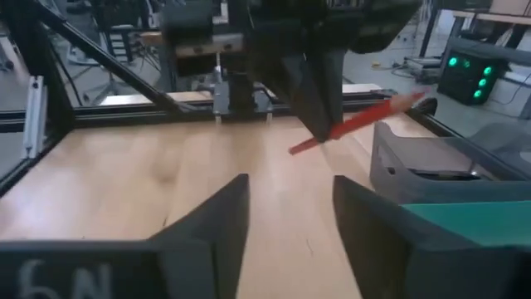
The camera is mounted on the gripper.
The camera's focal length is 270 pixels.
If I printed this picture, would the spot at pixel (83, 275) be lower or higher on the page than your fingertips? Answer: The spot at pixel (83, 275) is lower in the picture.
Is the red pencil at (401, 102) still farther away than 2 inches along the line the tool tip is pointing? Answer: Nope.
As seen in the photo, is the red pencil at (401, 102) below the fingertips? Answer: Nope.
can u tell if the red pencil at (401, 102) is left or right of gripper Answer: With respect to the fingers, the red pencil at (401, 102) is located on the right.
